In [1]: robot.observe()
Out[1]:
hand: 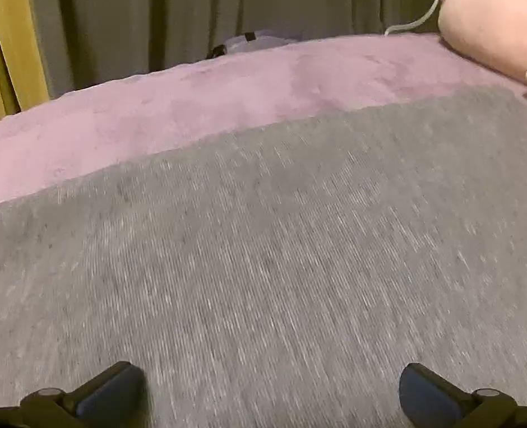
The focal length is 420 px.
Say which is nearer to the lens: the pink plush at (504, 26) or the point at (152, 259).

point at (152, 259)

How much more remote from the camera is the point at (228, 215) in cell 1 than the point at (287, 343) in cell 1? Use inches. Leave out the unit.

2.2

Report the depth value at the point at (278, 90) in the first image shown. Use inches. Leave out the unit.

12.9

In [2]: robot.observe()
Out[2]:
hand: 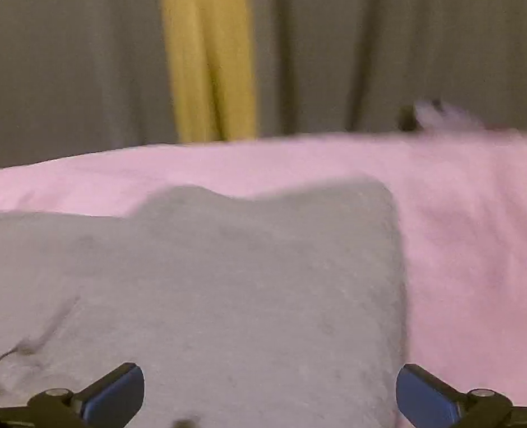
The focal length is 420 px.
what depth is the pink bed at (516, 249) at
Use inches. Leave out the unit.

11.5

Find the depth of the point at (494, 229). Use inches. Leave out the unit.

12.6

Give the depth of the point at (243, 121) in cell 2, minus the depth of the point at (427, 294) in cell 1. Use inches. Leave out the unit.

41.7

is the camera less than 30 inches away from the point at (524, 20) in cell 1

Yes.

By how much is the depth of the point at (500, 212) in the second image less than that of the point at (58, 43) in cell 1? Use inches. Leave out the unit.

21.9

